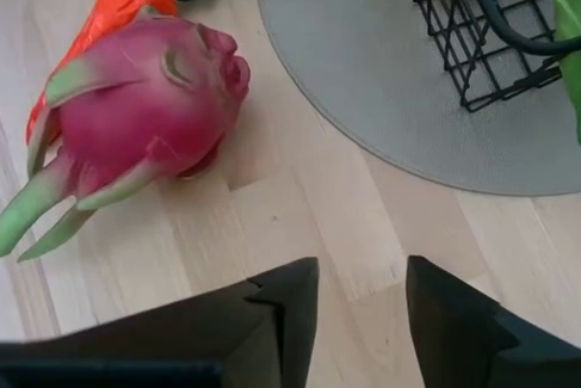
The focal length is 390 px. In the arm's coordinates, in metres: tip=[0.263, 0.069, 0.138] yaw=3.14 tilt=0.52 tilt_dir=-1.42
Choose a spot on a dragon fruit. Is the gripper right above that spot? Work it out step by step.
Dragon fruit: pixel (146, 98)
Spot straight below the gripper: (362, 272)
Gap right in the image ≈ -0.104 m
Gap up in the image ≈ 0.083 m
Image right, in the arm's axes = (cos(yaw), sin(yaw)) = (cos(3.14), sin(3.14)) = (-1.000, 0.002)
Image up, in the arm's axes = (-sin(yaw), cos(yaw)) = (-0.002, -1.000)
Move = gap right × image right + gap up × image up = -0.104 × (-1.000, 0.002) + 0.083 × (-0.002, -1.000) = (0.104, -0.083) m
Target = tip + move = (0.263, 0.069) + (0.104, -0.083) = (0.367, -0.014) m
Distance to move = √(0.104² + (-0.083)²) = 0.133 m
Lined up (within 0.02 m)? 0.133 ≥ 0.02, so no
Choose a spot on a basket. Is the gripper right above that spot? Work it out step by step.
Basket: pixel (508, 69)
Spot straight below the gripper: (362, 272)
Gap right in the image ≈ 0.103 m
Gap up in the image ≈ 0.138 m
Image right, in the arm's axes = (cos(yaw), sin(yaw)) = (cos(3.14), sin(3.14)) = (-1.000, 0.002)
Image up, in the arm's axes = (-sin(yaw), cos(yaw)) = (-0.002, -1.000)
Move = gap right × image right + gap up × image up = 0.103 × (-1.000, 0.002) + 0.138 × (-0.002, -1.000) = (-0.103, -0.138) m
Target = tip + move = (0.263, 0.069) + (-0.103, -0.138) = (0.160, -0.069) m
Distance to move = √((-0.103)² + (-0.138)²) = 0.172 m
Lined up (within 0.02 m)? 0.172 ≥ 0.02, so no
